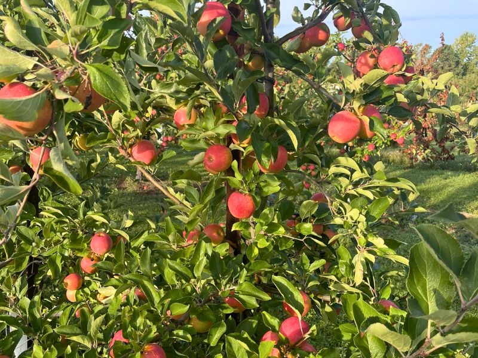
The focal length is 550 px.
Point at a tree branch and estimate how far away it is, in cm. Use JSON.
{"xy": [307, 25], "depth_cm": 130.6}
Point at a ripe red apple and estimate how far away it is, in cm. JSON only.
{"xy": [87, 95], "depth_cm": 83.9}
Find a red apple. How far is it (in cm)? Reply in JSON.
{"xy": [343, 126], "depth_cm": 120.7}
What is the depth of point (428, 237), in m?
0.69
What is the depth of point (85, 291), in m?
1.47
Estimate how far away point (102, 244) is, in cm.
136.6
